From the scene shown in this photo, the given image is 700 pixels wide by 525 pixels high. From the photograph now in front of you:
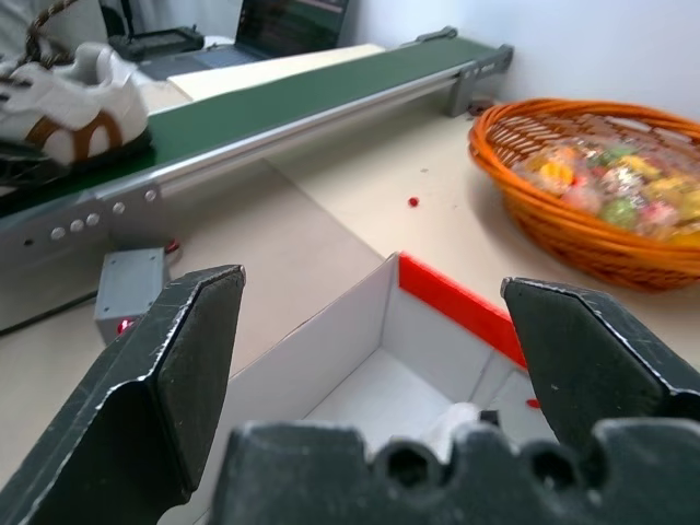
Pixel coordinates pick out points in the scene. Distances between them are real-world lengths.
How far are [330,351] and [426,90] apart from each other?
0.389m

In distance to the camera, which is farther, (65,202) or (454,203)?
(454,203)

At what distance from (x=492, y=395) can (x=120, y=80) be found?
0.304 metres

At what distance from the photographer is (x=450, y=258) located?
0.370 meters

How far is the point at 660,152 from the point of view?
415mm

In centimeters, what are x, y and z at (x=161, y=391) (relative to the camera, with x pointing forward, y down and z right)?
(5.8, 1.8, -2.5)

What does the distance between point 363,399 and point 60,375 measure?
0.595 ft

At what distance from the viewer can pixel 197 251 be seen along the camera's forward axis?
346 millimetres

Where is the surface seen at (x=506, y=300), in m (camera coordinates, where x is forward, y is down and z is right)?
(0.104, 0.010, 0.038)

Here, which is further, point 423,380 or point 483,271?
point 483,271

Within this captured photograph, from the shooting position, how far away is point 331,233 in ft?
1.254

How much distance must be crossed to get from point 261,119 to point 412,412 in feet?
0.895

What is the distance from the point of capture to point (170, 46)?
3.142 ft

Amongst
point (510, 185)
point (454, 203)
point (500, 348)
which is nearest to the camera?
point (500, 348)

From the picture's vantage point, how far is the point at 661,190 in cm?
36.8

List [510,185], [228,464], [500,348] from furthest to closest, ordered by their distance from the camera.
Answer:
[510,185] → [500,348] → [228,464]

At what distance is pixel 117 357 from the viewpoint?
60mm

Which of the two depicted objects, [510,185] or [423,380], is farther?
[510,185]

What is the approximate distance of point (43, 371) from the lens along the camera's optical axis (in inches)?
10.03

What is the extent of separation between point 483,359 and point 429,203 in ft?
0.739

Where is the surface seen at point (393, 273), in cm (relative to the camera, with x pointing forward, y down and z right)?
(23.8, 0.8, 2.5)

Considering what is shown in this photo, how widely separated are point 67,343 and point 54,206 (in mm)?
87

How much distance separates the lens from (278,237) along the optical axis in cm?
36.9
